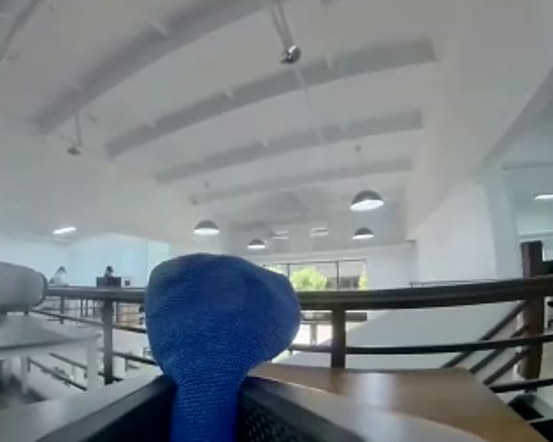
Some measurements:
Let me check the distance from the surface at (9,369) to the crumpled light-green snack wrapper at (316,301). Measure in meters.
Crumpled light-green snack wrapper not found.
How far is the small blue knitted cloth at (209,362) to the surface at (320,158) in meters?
5.22
